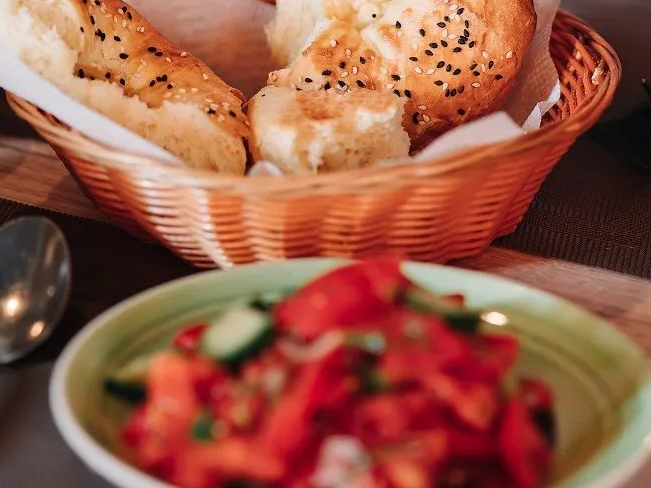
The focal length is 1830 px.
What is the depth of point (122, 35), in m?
0.715
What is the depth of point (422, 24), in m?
0.716
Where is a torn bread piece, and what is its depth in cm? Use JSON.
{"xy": [109, 61], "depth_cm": 70.8}
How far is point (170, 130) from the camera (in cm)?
68.6
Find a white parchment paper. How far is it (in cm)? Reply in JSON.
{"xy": [246, 48], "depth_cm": 80.2}
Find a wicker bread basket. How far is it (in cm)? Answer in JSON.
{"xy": [340, 200], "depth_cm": 63.0}
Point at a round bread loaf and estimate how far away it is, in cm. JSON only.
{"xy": [399, 7], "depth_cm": 72.5}
